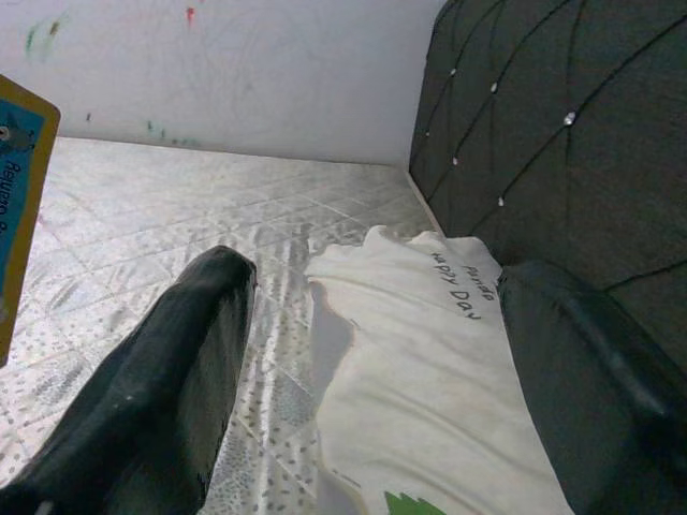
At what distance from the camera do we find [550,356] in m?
0.081

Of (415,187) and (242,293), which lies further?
(415,187)

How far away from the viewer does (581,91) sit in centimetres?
57.3

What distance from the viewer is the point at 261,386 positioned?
59.3 centimetres

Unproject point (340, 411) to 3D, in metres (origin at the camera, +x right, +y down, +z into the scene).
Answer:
(-0.004, 0.160, 0.434)

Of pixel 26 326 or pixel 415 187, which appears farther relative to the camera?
pixel 415 187

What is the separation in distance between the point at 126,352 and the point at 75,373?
2.037 feet

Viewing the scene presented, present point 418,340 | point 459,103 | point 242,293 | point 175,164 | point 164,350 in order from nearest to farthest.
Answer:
point 164,350 < point 242,293 < point 418,340 < point 459,103 < point 175,164

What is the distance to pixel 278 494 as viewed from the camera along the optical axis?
468mm

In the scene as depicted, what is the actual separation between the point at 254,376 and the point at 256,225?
45.8cm

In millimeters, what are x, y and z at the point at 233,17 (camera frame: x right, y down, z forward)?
(-321, -678, 1253)

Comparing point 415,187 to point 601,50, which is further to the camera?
point 415,187

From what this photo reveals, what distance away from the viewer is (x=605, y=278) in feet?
1.657

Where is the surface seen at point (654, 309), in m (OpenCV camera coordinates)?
(0.311, 0.058, 0.436)

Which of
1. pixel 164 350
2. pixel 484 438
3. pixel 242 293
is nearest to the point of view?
pixel 164 350

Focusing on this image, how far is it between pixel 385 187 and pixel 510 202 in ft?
1.892

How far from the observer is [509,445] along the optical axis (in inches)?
14.16

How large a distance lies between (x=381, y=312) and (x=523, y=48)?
53.3cm

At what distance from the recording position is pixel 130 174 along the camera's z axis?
1173 mm

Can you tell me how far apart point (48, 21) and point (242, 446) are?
4.482 ft

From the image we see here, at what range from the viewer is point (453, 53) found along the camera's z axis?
3.495ft

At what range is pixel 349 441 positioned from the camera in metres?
0.403

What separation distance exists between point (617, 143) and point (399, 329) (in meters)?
0.332
